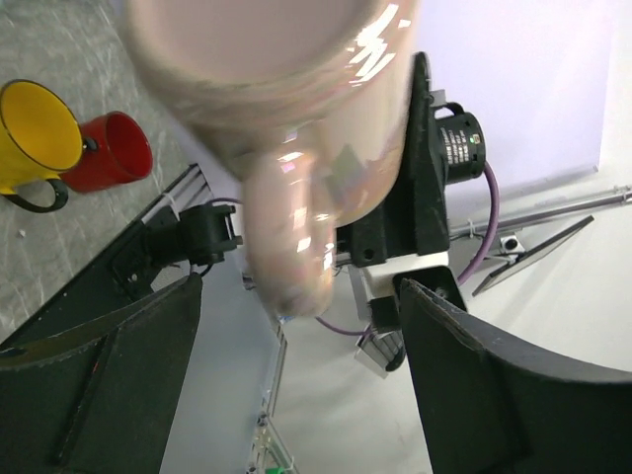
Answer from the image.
- Can you see whether the yellow cup located at [35, 128] or the surface at [266, 196] is farther from the camera?
- The yellow cup located at [35, 128]
- Give me the depth of the surface at [376, 57]. Give it in cm.
- 9.2 centimeters
- How much distance separates the camera from the surface at [24, 27] (cm)?
- 48.0 centimeters
- Distance of the surface at [169, 189] from the lens (cm)?
- 71.9 centimeters
- Which one's nearer, the surface at [301, 153] or the surface at [500, 136]?
- The surface at [301, 153]
